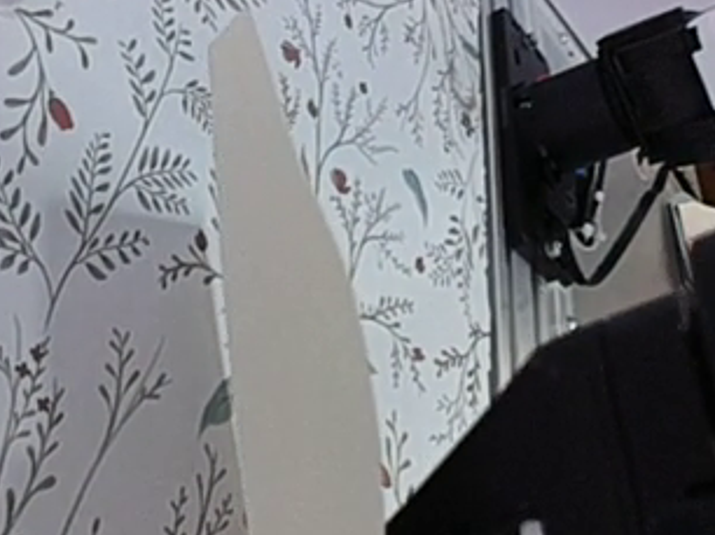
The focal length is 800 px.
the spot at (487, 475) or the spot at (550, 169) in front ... spot at (487, 475)
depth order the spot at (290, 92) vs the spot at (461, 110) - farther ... spot at (461, 110)
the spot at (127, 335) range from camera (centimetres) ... 21.5
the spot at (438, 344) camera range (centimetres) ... 34.4
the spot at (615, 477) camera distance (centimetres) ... 7.2
